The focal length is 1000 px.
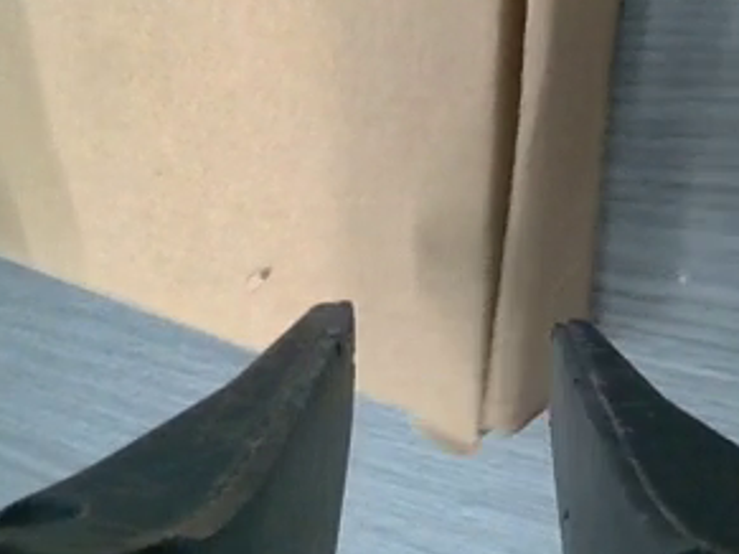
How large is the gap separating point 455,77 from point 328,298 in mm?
52

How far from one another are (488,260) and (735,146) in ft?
0.15

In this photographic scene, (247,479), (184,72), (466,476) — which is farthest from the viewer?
(466,476)

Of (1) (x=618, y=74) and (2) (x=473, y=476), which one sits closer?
(1) (x=618, y=74)

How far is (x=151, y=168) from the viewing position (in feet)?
0.66

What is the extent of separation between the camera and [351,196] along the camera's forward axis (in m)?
0.17

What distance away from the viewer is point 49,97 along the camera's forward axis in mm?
214

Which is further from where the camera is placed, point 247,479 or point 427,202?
point 427,202

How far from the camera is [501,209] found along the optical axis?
0.513ft

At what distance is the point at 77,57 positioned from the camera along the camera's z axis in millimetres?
203

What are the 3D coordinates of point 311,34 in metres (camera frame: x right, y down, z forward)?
(-0.010, -0.040, 0.165)

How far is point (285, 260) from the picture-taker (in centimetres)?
18.7

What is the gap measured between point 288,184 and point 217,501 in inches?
4.01

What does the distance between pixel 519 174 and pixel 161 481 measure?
3.34 inches

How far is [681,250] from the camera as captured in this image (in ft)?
0.57

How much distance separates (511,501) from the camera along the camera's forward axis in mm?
224

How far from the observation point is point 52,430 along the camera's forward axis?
1.106 ft

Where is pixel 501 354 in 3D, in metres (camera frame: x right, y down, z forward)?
(0.022, 0.013, 0.167)

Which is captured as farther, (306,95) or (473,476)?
(473,476)

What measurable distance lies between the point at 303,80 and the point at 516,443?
0.09m

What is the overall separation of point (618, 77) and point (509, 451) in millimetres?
89

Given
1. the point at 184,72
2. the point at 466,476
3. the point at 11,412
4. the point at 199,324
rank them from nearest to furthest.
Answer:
the point at 184,72
the point at 199,324
the point at 466,476
the point at 11,412

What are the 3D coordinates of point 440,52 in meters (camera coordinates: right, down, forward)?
(0.011, -0.034, 0.151)
